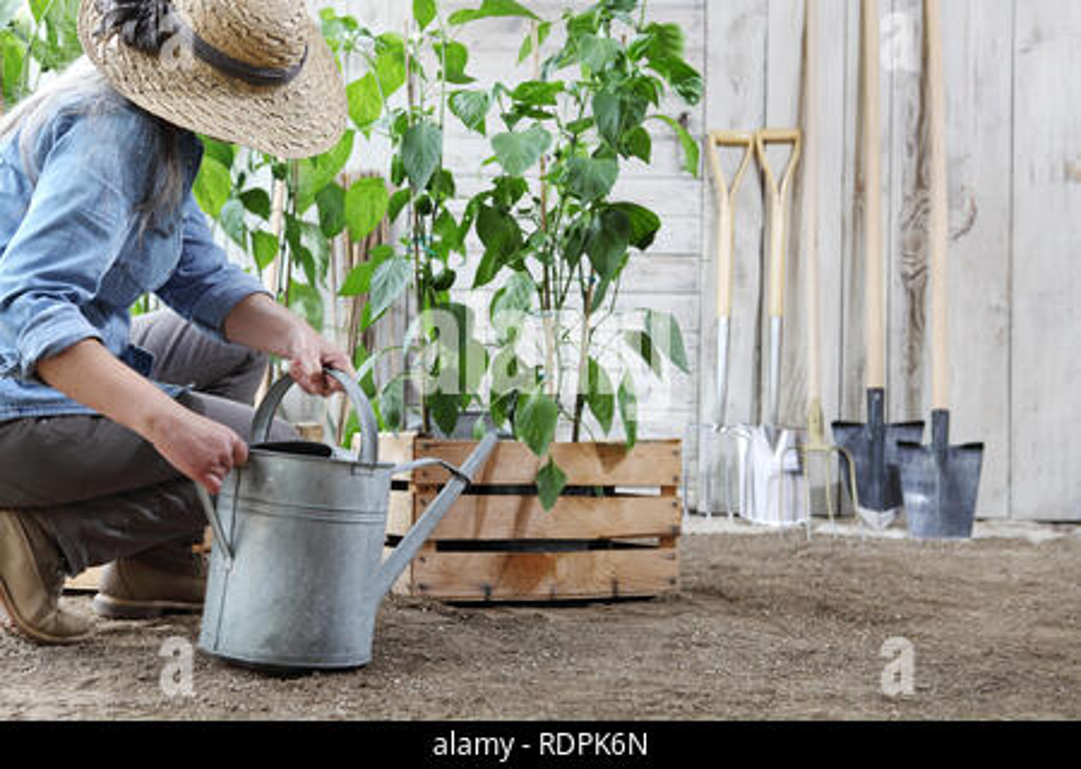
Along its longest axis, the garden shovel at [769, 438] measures 0.96 m.
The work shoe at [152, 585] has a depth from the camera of 2.71 m.
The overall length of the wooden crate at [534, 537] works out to 0.50 m.
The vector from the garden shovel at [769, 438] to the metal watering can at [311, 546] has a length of 2.12 m.
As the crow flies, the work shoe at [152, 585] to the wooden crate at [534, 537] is 0.63 m.
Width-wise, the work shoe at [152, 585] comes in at 0.10 m.
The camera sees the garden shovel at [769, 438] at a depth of 4.25 m.
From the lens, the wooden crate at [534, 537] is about 2.88 m away.
